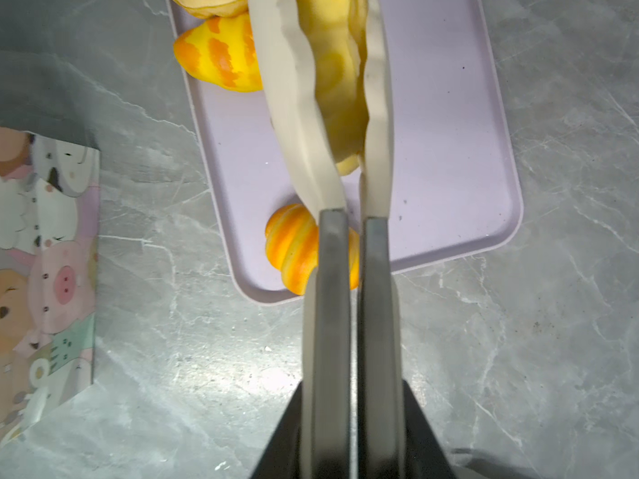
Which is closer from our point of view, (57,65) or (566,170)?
(566,170)

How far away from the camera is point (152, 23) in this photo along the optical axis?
289mm

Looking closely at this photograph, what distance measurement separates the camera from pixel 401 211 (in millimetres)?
274

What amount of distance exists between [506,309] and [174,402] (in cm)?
32.4

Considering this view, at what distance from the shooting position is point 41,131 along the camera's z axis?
1.007ft

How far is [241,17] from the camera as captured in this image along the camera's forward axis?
0.786ft

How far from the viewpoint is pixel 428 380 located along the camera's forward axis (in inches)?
11.24

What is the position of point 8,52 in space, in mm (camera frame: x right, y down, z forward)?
(-284, -162, 305)

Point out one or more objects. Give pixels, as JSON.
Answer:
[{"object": "long yellow loaf", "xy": [333, 53]}]

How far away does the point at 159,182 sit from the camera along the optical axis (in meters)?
0.299

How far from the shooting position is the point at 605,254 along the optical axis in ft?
0.851

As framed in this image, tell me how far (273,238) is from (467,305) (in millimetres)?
187

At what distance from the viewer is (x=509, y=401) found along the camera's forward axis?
0.279 metres

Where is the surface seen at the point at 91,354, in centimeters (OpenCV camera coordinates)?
(-21.0, 9.9, 31.6)

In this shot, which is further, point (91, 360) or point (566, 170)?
point (91, 360)

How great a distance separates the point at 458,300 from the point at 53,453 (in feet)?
1.329

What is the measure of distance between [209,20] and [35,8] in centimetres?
18.3

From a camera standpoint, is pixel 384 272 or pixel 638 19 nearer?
pixel 384 272
